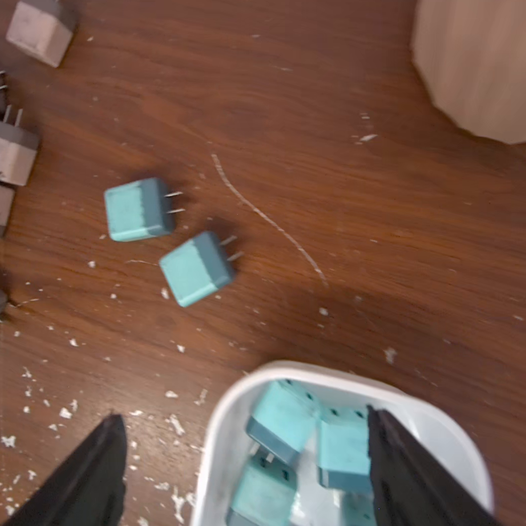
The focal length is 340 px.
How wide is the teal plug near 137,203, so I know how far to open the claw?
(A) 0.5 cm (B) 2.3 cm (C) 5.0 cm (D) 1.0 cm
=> (C)
